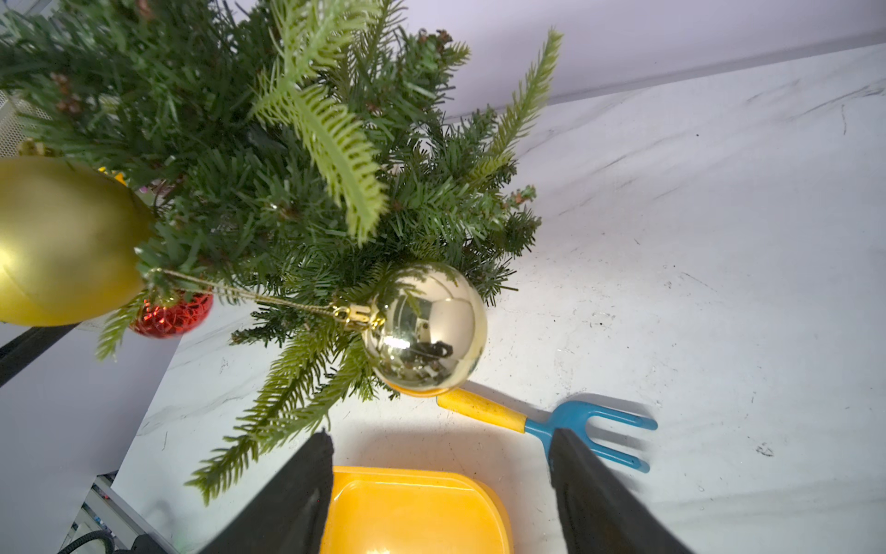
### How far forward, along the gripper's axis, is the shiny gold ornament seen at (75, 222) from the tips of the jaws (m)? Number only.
0.038

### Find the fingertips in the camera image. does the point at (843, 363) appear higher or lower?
higher

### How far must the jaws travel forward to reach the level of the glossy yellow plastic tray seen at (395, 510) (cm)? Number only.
13.9

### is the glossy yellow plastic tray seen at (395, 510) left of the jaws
yes

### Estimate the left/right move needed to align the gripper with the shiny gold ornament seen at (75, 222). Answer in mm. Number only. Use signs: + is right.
-125

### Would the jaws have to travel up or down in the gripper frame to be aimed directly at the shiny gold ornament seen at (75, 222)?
up

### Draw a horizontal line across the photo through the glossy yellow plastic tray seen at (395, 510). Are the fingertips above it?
yes

